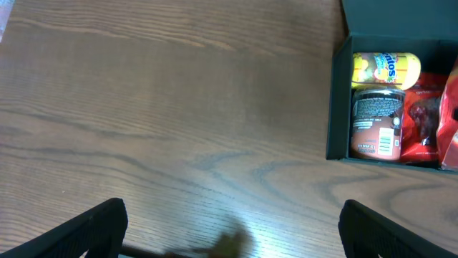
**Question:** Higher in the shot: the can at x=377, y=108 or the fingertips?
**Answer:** the can at x=377, y=108

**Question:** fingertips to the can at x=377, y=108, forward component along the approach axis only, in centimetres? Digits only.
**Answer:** 23.9

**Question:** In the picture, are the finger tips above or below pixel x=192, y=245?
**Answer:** above

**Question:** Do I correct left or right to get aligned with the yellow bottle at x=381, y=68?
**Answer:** right

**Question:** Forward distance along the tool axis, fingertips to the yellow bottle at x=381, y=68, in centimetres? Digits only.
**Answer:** 28.1

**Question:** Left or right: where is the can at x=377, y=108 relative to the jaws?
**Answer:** right

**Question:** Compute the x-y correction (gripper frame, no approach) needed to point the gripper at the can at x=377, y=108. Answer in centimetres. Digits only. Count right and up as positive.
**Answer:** 21.0, -4.7

